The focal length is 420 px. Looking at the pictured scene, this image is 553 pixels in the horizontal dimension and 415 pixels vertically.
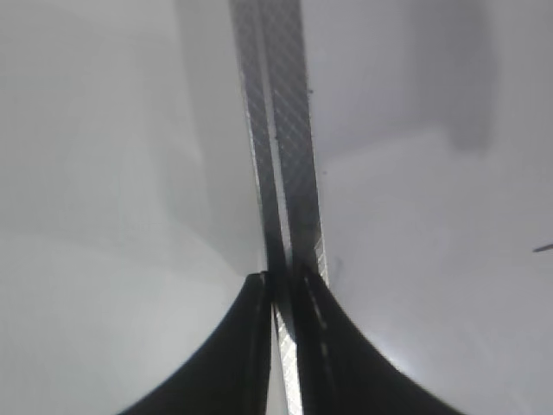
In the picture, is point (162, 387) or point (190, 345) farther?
point (190, 345)

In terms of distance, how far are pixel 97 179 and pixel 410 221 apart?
0.370 ft

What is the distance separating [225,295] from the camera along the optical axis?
0.162 metres

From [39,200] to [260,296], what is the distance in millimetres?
101

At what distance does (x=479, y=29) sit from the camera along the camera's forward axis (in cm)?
13.6

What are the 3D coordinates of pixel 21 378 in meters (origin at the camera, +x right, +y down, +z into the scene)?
(-0.104, 0.075, 0.174)

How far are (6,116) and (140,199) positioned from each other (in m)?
0.052

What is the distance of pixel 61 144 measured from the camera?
0.488 ft

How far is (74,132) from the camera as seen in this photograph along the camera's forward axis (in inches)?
5.81

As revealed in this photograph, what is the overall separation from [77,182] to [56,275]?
3.8 centimetres

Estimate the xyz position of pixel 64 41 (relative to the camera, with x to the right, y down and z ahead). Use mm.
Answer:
(-69, -49, 139)

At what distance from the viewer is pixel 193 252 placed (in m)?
0.158

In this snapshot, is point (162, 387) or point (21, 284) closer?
point (162, 387)

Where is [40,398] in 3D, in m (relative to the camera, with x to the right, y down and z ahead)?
(-0.097, 0.084, 0.176)

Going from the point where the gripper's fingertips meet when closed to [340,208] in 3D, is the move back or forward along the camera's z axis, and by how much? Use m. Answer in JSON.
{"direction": "forward", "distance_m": 0.029}

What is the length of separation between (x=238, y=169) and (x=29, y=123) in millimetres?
73

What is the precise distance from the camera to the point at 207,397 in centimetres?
6.5

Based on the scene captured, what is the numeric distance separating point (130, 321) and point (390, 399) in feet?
0.420

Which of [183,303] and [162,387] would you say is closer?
[162,387]

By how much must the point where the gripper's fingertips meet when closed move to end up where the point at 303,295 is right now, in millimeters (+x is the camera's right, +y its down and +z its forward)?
(4, -7, -18)

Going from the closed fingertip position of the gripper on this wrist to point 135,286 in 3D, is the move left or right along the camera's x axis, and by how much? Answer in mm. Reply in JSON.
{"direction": "left", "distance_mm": 56}

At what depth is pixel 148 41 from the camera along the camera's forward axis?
139 mm

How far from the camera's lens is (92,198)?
6.07 inches

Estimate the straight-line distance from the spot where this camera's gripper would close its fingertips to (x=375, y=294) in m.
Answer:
0.052

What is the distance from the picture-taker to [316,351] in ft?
0.261
